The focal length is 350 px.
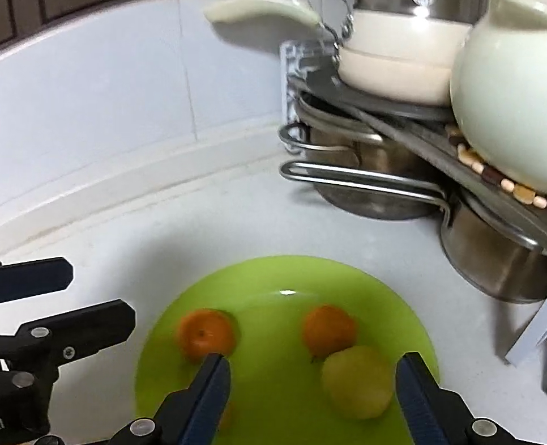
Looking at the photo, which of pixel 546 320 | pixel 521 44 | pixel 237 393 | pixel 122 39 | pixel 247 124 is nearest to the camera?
pixel 521 44

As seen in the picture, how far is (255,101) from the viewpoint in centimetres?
46.1

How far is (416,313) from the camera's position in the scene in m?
0.275

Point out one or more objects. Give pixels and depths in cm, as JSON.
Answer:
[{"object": "yellow-green fruit", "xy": [358, 382], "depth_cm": 18.6}]

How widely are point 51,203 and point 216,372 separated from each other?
1.352 ft

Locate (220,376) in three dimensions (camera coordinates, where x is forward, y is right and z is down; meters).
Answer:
(0.102, -0.018, 0.048)

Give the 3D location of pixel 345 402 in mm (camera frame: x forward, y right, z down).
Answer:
(187, 42, 107)

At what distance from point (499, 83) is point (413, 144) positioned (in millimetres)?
96

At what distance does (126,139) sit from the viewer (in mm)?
417

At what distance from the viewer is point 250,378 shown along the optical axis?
23.7 cm

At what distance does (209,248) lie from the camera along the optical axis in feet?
1.183

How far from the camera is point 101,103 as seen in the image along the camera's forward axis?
1.235 ft

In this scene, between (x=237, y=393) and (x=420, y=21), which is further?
(x=420, y=21)

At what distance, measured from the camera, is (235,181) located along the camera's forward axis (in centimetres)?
45.9

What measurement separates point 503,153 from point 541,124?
0.038 metres

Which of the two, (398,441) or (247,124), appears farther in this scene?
(247,124)

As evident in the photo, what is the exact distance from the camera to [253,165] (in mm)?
488

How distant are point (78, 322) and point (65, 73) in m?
0.356
